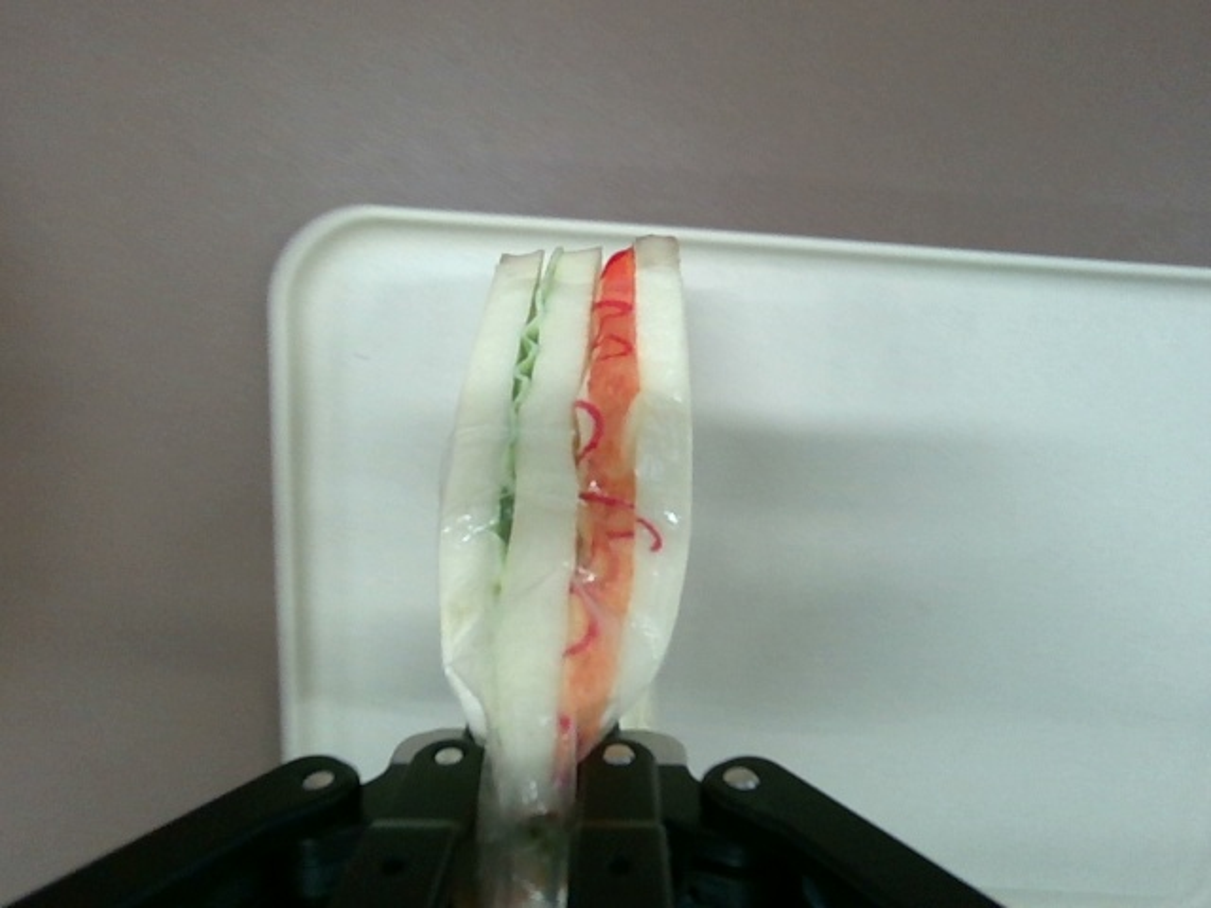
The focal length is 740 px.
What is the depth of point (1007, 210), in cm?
24.2
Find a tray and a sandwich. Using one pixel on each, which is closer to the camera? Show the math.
Tray: pixel (909, 549), depth ≈ 26.5 cm
Sandwich: pixel (568, 511), depth ≈ 13.9 cm
Depths: 13.9 < 26.5
Closer to the camera: sandwich
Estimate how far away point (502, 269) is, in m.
0.194
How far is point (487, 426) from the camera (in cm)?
15.5
